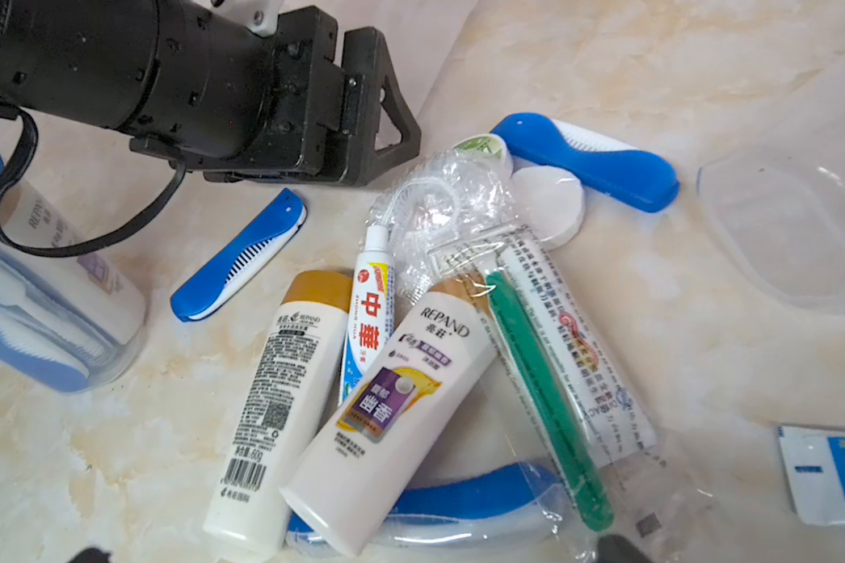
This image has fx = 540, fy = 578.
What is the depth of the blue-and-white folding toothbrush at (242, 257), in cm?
30.9
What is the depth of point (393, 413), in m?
0.206
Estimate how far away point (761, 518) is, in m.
0.178
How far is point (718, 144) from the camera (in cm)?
26.2
